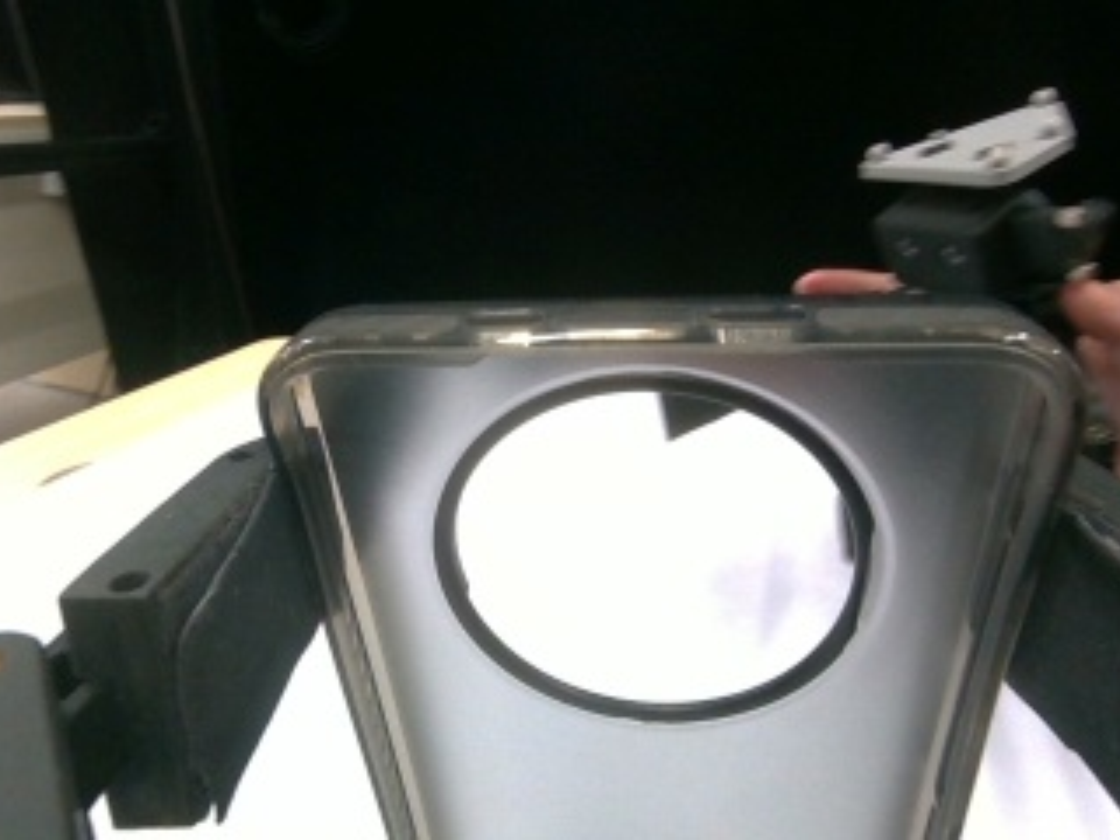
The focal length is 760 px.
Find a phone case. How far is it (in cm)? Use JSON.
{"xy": [621, 680], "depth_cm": 9.0}
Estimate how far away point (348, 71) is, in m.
1.295
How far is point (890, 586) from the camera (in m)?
0.081
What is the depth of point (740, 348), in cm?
7.3
